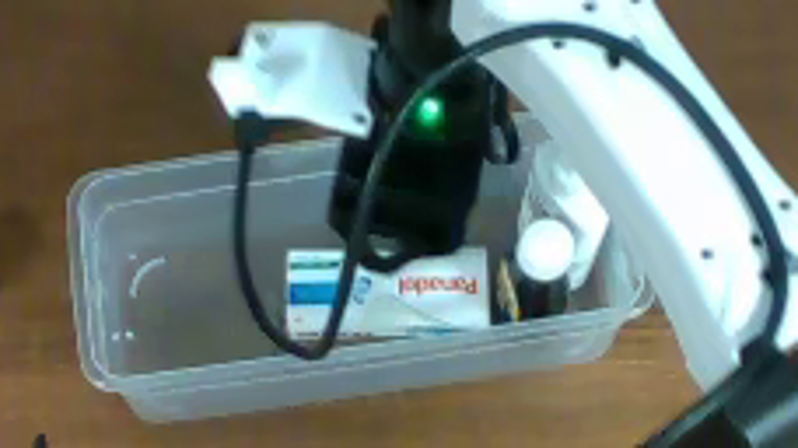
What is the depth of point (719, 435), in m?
0.557
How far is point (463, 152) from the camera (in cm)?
74.6
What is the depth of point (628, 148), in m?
0.565
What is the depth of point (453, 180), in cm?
73.7
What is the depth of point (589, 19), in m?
0.574
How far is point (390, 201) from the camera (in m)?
0.750
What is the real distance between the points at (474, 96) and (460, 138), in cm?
3.3
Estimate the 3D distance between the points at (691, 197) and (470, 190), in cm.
19.0
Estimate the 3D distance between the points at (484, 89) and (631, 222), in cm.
13.6
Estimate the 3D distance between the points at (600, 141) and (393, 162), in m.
0.177
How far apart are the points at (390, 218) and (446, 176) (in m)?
0.033
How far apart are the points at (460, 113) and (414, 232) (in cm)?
6.5
